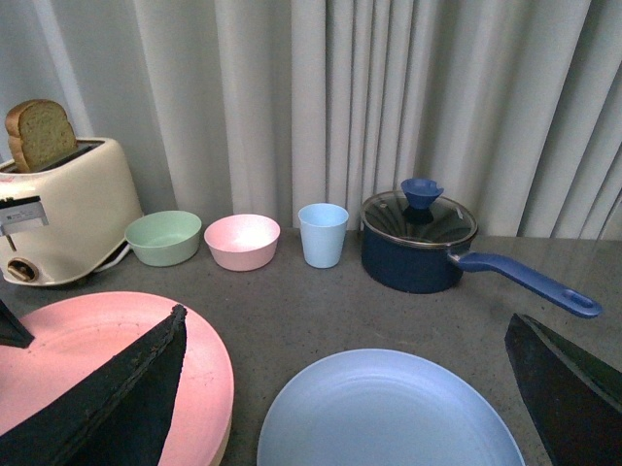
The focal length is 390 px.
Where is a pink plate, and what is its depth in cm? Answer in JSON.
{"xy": [79, 332], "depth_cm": 42.0}
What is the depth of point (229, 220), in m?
0.65
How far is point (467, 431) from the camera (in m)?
0.35
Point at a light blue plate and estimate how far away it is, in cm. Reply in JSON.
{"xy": [363, 407], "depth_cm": 38.0}
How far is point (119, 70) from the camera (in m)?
0.61
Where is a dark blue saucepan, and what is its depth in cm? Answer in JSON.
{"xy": [420, 233], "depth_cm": 52.1}
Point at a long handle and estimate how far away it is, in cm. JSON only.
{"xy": [551, 290], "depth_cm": 41.1}
